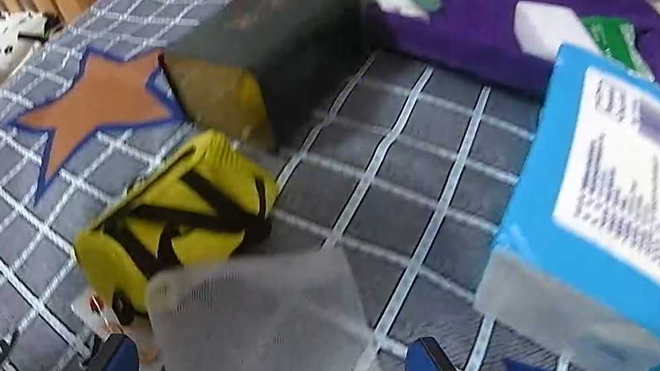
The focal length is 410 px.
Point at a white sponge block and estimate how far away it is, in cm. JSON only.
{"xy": [545, 27], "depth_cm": 21.7}
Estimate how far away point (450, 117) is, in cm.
23.2
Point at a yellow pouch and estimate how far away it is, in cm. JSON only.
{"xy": [205, 206], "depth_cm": 21.0}
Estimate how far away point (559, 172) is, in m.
0.13
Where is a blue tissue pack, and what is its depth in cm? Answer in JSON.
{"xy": [586, 273], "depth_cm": 11.1}
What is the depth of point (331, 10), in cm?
22.1
